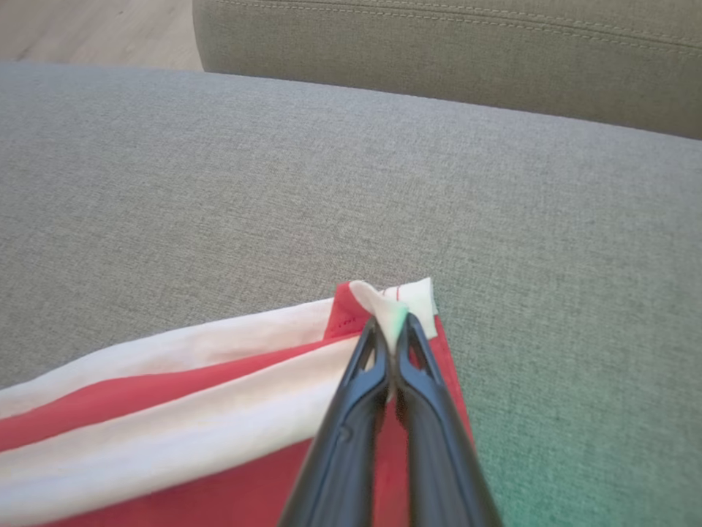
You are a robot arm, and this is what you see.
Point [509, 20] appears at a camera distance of 28cm.
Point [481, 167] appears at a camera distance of 17cm.
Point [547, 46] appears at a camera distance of 27cm.
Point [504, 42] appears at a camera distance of 28cm.
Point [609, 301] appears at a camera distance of 12cm.
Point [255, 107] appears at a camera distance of 23cm.
